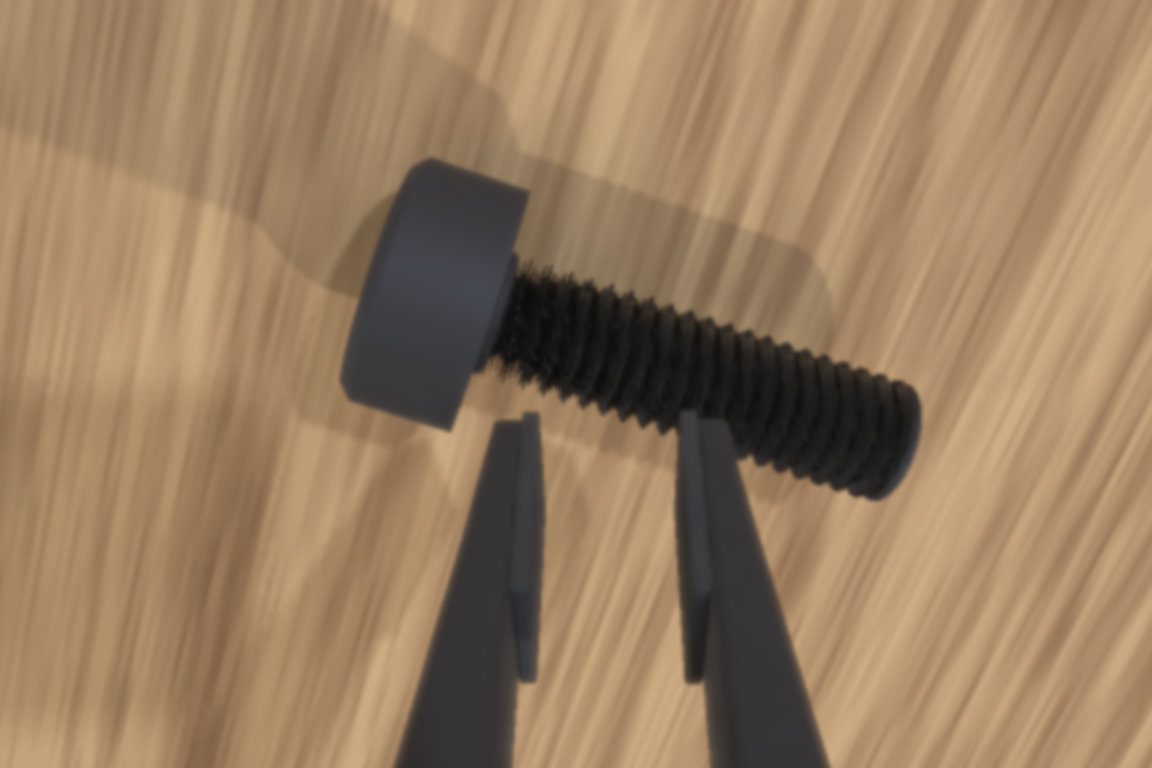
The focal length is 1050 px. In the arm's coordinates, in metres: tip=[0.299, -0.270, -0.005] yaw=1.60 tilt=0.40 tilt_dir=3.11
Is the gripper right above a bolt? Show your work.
Bolt: at (598, 347)
Going straight down, the gripper lands at: (603, 361)
Gap right in the picture ≈ -0.001 m
Gap up in the picture ≈ 0.010 m
Picture right, in the arm's axes = (cos(yaw), sin(yaw)) = (cos(1.60), sin(1.60)) = (-0.029, 1.000)
Picture up, in the arm's axes = (-sin(yaw), cos(yaw)) = (-1.000, -0.029)
Move = gap right × picture right + gap up × picture up = -0.001 × (-0.029, 1.000) + 0.010 × (-1.000, -0.029) = (-0.010, -0.001) m
Goal = tip + move = (0.299, -0.270) + (-0.010, -0.001) = (0.289, -0.271) m
Distance to move = √((-0.010)² + (-0.001)²) = 0.010 m
Lined up (within 0.02 m)? 0.010 < 0.02, so yes
